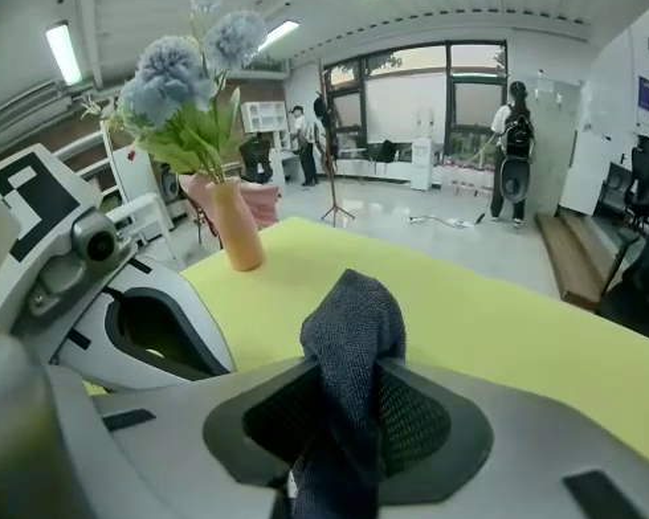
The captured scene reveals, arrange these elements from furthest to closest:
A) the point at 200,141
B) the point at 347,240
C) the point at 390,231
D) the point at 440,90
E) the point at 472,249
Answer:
the point at 440,90, the point at 390,231, the point at 472,249, the point at 347,240, the point at 200,141

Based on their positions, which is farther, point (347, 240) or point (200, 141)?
point (347, 240)

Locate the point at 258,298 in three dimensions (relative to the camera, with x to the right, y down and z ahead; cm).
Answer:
(-8.2, 4.8, 24.5)

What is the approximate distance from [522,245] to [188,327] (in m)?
2.499

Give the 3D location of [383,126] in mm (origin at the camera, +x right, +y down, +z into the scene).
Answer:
(1124, -2673, 3483)

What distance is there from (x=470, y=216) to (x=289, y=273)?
8.794ft

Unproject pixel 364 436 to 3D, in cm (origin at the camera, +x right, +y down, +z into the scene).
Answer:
(1.9, 9.5, 8.5)

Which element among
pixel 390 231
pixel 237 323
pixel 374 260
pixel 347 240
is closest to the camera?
pixel 237 323

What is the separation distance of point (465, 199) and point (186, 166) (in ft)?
11.059

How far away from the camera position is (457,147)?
2.749m

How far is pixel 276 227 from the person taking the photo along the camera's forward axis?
1.400 ft

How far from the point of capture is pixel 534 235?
5.164ft

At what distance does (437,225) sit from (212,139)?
7.649ft

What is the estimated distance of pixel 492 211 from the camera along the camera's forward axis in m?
1.907

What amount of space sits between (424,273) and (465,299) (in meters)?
0.064

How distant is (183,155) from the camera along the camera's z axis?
0.177 m

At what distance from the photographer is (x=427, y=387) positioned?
7.4 centimetres

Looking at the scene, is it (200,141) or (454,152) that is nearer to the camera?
(200,141)

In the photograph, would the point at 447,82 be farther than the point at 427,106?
No

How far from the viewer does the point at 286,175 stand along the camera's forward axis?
16.361 feet

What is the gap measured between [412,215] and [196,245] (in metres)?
2.844

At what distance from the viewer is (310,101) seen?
4.040 meters

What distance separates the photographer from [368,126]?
3.685 metres
